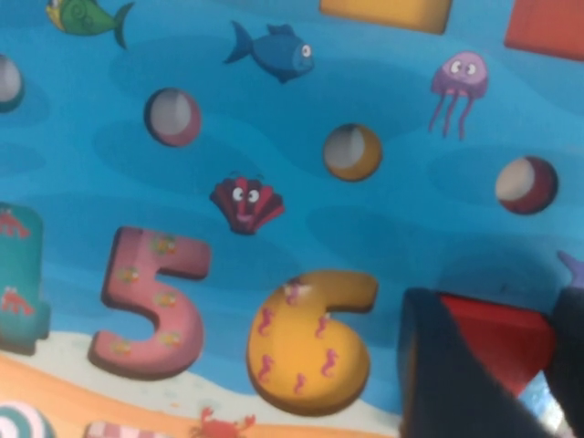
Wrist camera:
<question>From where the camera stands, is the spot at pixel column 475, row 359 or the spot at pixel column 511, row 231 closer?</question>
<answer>spot at pixel column 475, row 359</answer>
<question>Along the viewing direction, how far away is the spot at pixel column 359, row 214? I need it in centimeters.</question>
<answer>12.4</answer>
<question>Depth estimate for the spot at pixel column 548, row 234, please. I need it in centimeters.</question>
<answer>12.0</answer>
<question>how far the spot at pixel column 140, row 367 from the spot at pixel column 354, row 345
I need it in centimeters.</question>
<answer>5.4</answer>
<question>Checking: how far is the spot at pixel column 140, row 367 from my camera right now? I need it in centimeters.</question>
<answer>14.0</answer>
